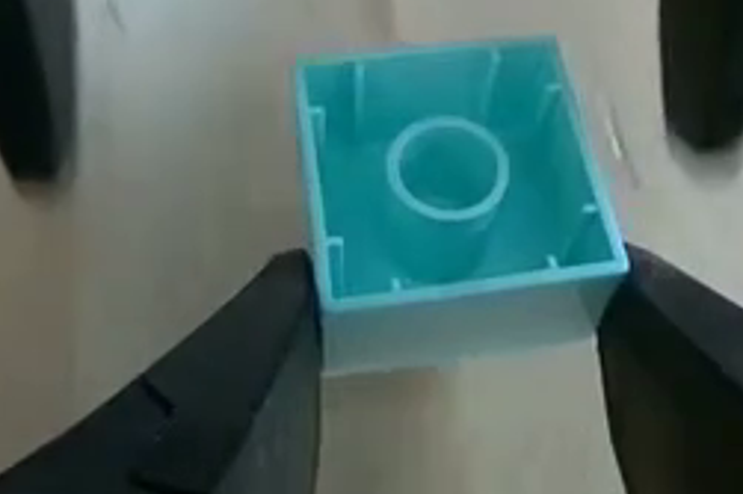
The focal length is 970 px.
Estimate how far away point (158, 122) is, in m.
0.134
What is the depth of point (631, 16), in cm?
15.4
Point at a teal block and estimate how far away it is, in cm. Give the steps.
Pixel: (466, 232)
Endpoints: (444, 45), (480, 353)
Size in pixels = √((480 - 444)² + (353 - 45)²) = 310 px
Physical size ≈ 3.5 cm
Distance = focal length × physical size / size in pixels = 970 × 3.5 / 310 = 11.0 cm
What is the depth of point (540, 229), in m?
0.108
